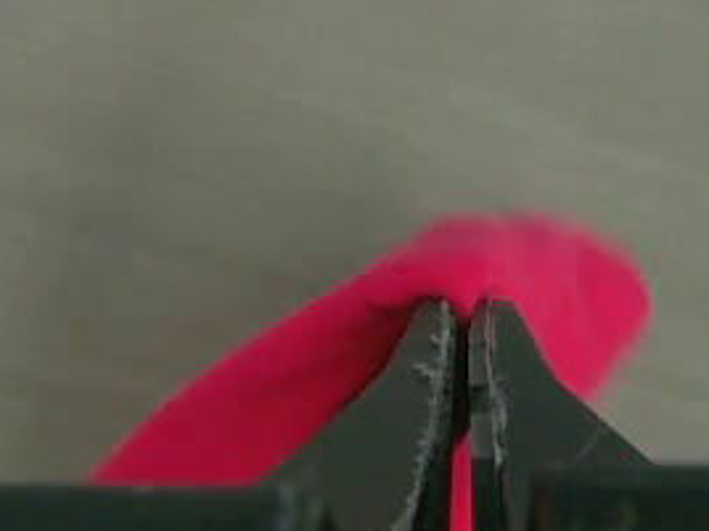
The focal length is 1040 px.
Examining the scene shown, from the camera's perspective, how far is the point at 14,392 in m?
0.43

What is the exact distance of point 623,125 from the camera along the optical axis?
0.51 m

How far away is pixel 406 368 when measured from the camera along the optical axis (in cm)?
11.4

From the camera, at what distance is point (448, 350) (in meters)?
0.12

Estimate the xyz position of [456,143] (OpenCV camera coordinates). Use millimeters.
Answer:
(49, -58, 489)

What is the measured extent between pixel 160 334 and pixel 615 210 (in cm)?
22.1

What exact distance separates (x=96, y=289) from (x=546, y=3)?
0.26 m

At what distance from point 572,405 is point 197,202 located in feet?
1.22

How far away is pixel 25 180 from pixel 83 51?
62 millimetres

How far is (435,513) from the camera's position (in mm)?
75

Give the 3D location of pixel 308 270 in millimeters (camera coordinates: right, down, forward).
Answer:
(-19, 2, 464)

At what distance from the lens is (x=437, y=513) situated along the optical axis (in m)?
0.07

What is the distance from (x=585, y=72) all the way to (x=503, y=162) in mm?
69

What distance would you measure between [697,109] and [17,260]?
33.3 centimetres

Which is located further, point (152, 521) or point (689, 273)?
point (689, 273)

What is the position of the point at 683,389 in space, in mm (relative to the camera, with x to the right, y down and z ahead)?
(159, 60, 489)

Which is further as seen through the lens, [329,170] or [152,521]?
[329,170]

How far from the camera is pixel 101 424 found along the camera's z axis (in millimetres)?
435

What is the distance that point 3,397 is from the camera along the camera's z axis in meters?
0.43

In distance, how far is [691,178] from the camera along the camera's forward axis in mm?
513
